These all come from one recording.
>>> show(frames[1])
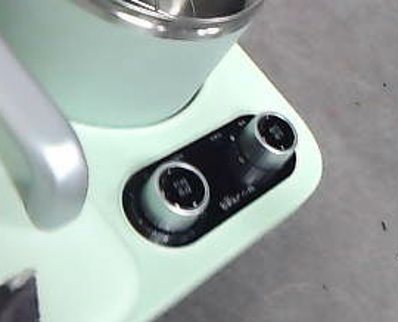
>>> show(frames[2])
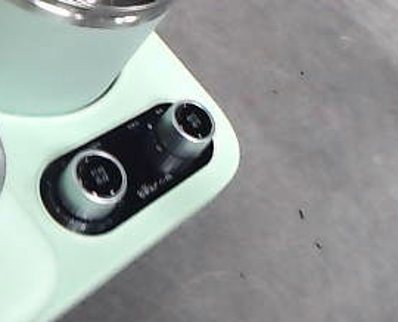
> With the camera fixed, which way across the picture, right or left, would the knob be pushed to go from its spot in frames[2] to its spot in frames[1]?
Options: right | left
right
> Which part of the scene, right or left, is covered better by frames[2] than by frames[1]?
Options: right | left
right
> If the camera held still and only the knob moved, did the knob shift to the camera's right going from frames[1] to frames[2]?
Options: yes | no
no
